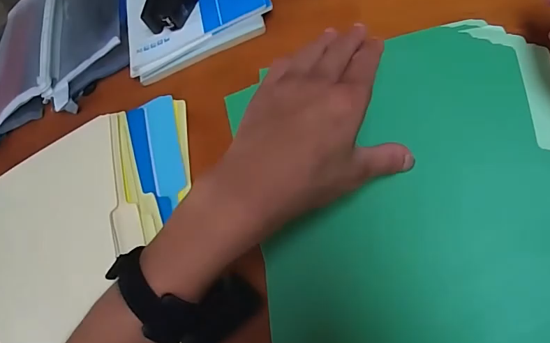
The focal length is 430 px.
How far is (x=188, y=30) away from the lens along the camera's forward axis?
392 mm

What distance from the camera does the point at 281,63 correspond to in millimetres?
311

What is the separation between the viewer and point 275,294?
0.322 metres

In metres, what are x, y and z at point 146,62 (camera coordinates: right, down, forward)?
(-0.128, -0.108, 0.399)

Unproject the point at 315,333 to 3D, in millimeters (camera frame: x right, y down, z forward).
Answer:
(28, 120, 303)

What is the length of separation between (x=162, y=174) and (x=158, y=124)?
5.0 centimetres

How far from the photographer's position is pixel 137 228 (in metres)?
0.374

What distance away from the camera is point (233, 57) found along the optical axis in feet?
1.282

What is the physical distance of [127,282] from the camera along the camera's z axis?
0.254m

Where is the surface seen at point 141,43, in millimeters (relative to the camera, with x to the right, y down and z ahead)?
(-137, -129, 403)

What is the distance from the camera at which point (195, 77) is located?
399mm

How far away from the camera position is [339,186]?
0.269 meters

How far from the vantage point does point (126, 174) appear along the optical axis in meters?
0.391
